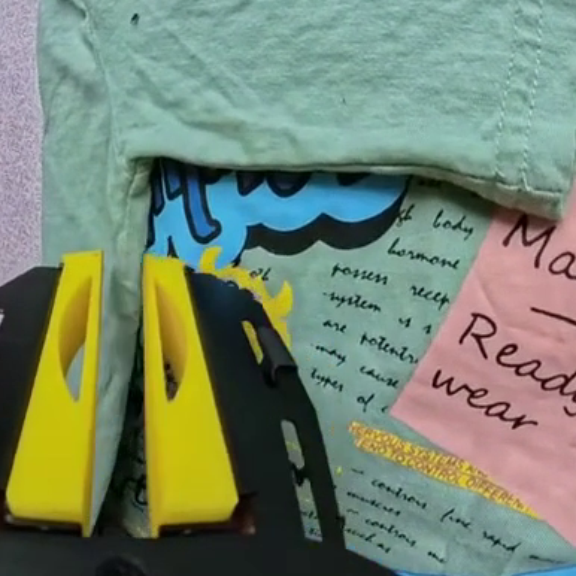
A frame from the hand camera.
Tell me how far into the scene the spot at pixel (3, 229) sits, measured from the camera. (in cm) A rough figure will do.
~37 centimetres.
Tell me how far into the scene the spot at pixel (6, 102) sits, measured from the camera. (in cm) A rough figure will do.
~33 centimetres.
Tell me how far into the scene the spot at pixel (230, 32) sits, measured from the camera. (in cm) A rough figure will do.
~20 centimetres.
Tell me how far into the scene the spot at pixel (323, 29) sits, measured from the camera. (in cm) A rough figure will do.
~18 centimetres.
Tell me how far into the scene the spot at pixel (233, 551) sits, measured from the camera. (in cm) A rough figure will do.
~5 centimetres.
Tell me how far into the scene the spot at pixel (152, 167) sits, measured from the camera. (in cm) A rough figure will do.
~25 centimetres.
More than 12 centimetres between the camera and the spot at pixel (114, 220)?
Yes.
distance from the spot at pixel (230, 32) to the spot at pixel (3, 229) in cm? A rough figure will do.
~33 centimetres.
